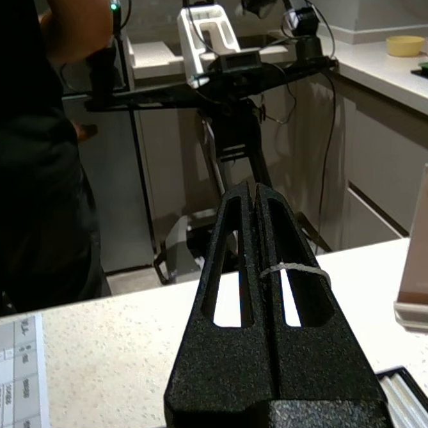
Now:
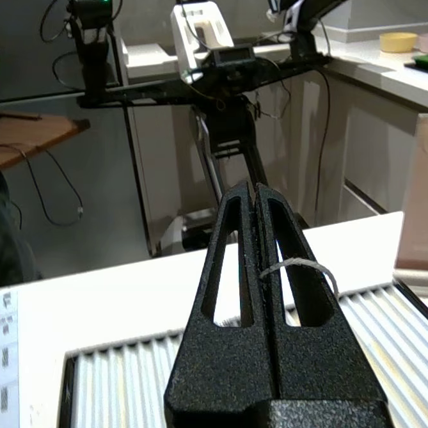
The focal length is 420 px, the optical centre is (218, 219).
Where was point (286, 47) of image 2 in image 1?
[293, 49]
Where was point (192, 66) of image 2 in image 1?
[198, 71]
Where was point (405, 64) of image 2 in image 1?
[412, 71]
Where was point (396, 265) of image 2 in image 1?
[399, 299]
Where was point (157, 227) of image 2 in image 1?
[161, 226]
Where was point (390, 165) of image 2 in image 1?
[395, 171]
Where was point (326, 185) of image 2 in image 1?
[330, 189]
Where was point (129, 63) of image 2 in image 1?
[135, 64]
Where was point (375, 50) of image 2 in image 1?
[382, 53]
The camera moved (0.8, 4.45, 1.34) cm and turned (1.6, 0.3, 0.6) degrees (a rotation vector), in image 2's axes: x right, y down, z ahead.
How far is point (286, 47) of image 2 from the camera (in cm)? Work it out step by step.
Same point in image 1: (293, 49)
Lens distortion: small
With the camera's turn undone = (293, 49) rotated by (-1.6, -0.3, -0.6) degrees = (288, 62)
Parallax in y = 62 - 47 = 15 px
Pixels from centre = 62 - 219 = -157 px
Depth = (focal length * move down - pixels from centre * move ahead) / parallax = (420 * 4.45 - (-157) * 1.34) / 15 = (1869 - (-210.38)) / 15 = 2079.38 / 15 = 138.6 cm
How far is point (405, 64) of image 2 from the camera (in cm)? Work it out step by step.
Same point in image 1: (412, 71)
Lens distortion: small
With the camera's turn undone = (412, 71) rotated by (-1.6, -0.3, -0.6) degrees = (406, 82)
Parallax in y = 82 - 64 = 18 px
Pixels from centre = 82 - 219 = -137 px
Depth = (focal length * move down - pixels from centre * move ahead) / parallax = (420 * 4.45 - (-137) * 1.34) / 18 = (1869 - (-183.58)) / 18 = 2052.58 / 18 = 114.0 cm
